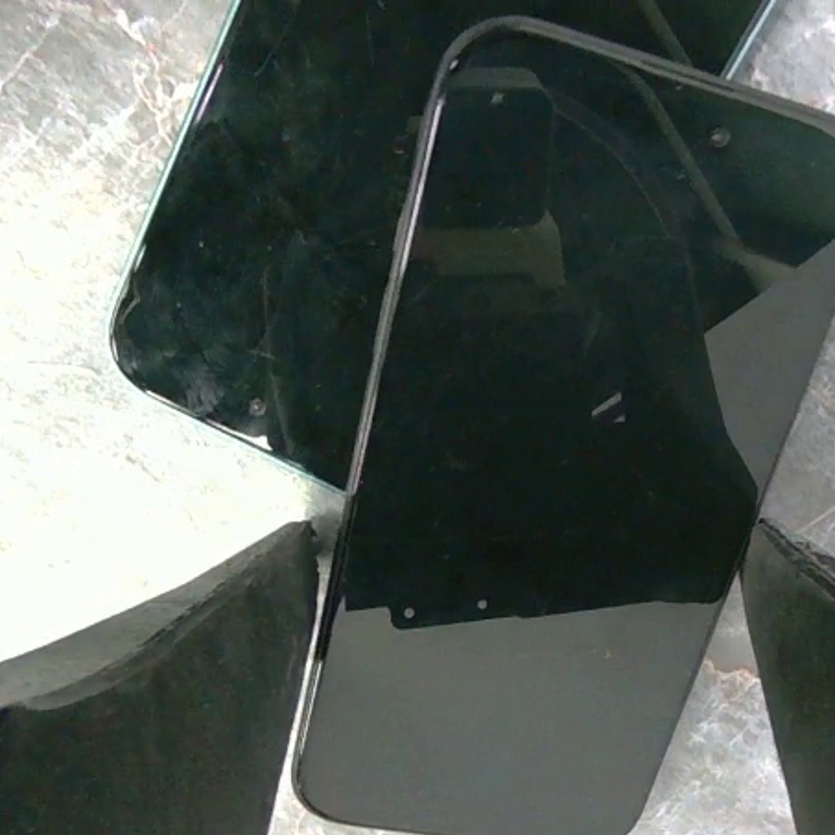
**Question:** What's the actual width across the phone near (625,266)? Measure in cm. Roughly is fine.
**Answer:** 7 centimetres.

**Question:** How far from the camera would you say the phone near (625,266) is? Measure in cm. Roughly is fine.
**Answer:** 13 centimetres.

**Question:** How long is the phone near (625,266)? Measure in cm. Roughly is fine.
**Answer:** 15 centimetres.

